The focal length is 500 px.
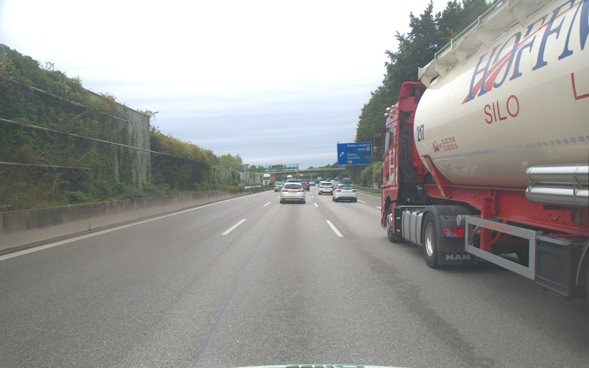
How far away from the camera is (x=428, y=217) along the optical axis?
31.5 feet

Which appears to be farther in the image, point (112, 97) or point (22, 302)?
point (112, 97)

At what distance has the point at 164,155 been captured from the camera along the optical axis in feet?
88.7

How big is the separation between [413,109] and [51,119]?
1036cm

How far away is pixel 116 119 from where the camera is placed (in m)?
19.9

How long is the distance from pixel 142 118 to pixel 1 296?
725 inches

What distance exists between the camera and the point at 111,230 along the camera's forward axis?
50.1 feet

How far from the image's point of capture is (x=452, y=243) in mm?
8268

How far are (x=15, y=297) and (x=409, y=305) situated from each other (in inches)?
200

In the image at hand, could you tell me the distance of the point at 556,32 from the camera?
16.2 ft

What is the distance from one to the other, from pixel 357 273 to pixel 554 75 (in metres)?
4.47

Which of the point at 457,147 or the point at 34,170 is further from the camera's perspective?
the point at 34,170

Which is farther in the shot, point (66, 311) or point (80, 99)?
point (80, 99)

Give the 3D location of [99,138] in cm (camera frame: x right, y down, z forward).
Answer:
(-751, -153, 1865)

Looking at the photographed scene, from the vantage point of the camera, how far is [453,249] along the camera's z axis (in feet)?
26.4

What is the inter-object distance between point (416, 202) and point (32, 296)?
799cm

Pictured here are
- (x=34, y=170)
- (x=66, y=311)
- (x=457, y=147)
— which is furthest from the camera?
(x=34, y=170)

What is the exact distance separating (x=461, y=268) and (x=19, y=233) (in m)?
9.64

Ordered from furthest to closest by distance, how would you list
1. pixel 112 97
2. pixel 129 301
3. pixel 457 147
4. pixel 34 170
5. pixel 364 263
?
pixel 112 97, pixel 34 170, pixel 364 263, pixel 457 147, pixel 129 301

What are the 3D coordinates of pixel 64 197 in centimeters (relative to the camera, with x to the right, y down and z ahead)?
(-715, 48, 1510)

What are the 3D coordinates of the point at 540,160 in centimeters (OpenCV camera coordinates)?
(277, -22, 570)

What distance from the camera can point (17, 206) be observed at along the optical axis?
39.5ft

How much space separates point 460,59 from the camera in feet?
26.8
